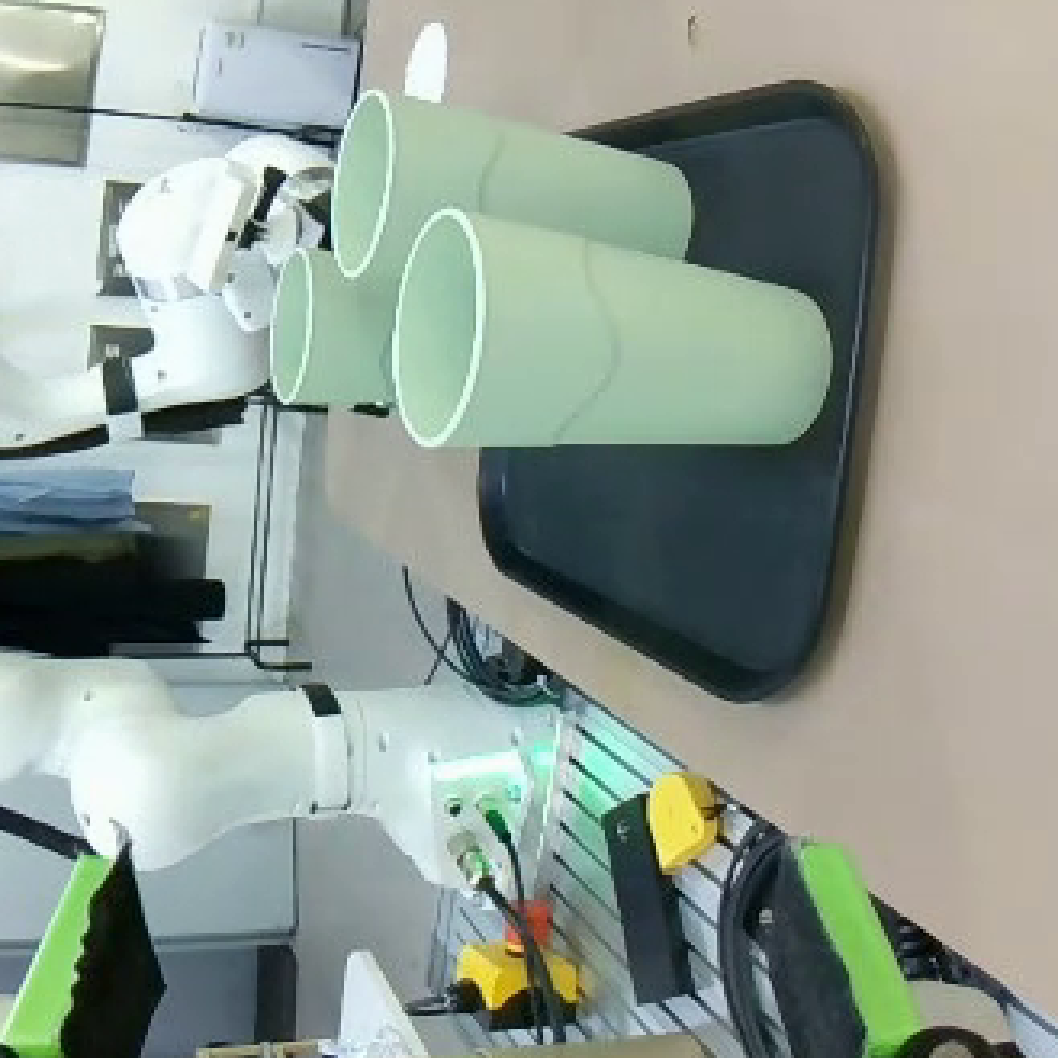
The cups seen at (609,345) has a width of 7.4 cm.
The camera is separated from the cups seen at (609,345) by 39.9 cm.
